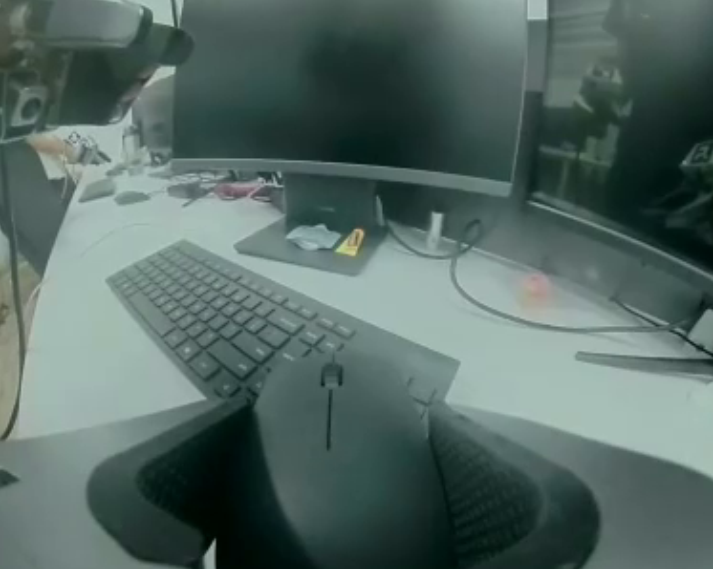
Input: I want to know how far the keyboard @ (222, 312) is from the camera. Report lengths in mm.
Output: 266
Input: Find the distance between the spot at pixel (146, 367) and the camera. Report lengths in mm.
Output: 216
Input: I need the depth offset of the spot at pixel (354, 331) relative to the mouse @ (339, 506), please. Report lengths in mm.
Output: 168
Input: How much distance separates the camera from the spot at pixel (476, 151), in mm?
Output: 299
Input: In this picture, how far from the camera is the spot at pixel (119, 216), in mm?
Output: 585
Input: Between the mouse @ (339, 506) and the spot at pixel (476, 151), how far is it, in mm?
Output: 343
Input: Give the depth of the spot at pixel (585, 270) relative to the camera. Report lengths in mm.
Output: 345
